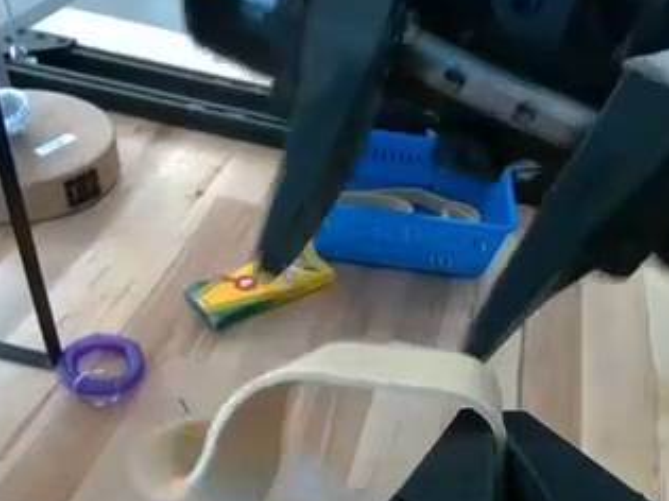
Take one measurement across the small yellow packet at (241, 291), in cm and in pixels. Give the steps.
Real span: about 9.4 cm
Endpoints: (196, 309), (321, 261)
Span in the image = sqrt((321 - 196)^2 + (309 - 261)^2) = 134 px
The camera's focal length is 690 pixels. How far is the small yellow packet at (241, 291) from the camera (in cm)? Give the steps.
Distance = focal length * real span / span in the image = 690 * 9.4 / 134 = 48.4 cm
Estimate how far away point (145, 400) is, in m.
0.399
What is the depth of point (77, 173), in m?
0.494
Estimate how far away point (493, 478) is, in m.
0.082
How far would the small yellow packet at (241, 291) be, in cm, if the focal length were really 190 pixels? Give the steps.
Distance = focal length * real span / span in the image = 190 * 9.4 / 134 = 13.3 cm
